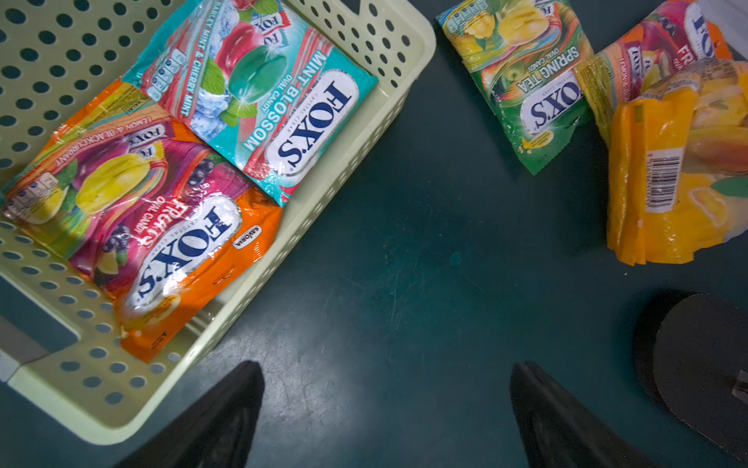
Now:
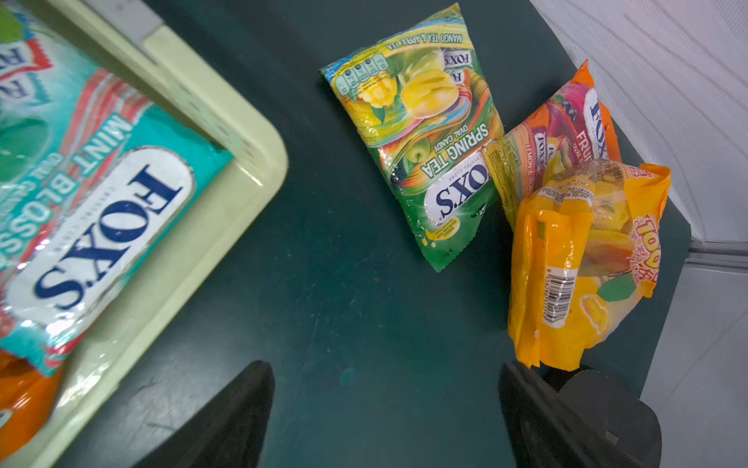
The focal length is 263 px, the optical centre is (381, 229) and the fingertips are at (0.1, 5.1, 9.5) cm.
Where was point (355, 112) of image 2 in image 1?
[461, 45]
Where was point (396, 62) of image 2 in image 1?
[494, 3]
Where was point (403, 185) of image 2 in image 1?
[502, 98]
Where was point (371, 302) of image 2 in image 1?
[473, 201]
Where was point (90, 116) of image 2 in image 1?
[306, 52]
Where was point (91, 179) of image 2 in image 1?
[306, 89]
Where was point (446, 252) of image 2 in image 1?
[541, 157]
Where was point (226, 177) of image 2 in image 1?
[371, 98]
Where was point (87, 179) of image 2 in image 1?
[304, 89]
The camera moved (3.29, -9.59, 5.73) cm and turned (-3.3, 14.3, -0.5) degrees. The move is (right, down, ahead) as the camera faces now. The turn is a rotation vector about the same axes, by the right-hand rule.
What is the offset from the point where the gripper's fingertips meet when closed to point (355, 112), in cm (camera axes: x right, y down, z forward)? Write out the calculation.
Match in image 1: (461, 45)
Lens distortion: small, but non-square pixels can throw off triangulation
Depth by eye: about 19.2 cm
Right of the camera: about -1.9 cm
Down from the camera: about -7.9 cm
Offset = (right, down, depth) - fingertips = (-1.9, -7.9, 19.2) - (0.1, 5.1, 9.5) = (-2.0, -13.0, 9.7) cm
Between the fingers? no
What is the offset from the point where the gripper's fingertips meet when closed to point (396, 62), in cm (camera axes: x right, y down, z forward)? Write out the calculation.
Match in image 1: (494, 3)
Lens distortion: small, but non-square pixels can throw off triangulation
Depth by eye: about 19.8 cm
Right of the camera: about 1.1 cm
Down from the camera: about -11.7 cm
Offset = (right, down, depth) - fingertips = (1.1, -11.7, 19.8) - (0.1, 5.1, 9.5) = (1.0, -16.8, 10.3) cm
Between the fingers? no
